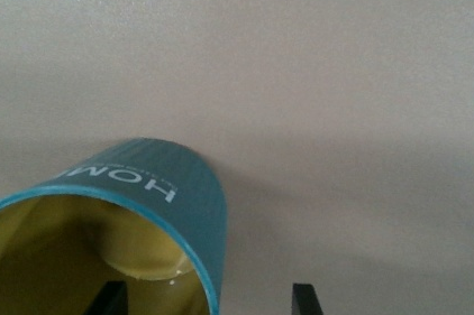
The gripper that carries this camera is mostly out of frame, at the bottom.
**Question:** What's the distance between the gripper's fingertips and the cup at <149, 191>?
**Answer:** It measures 5.9 centimetres.

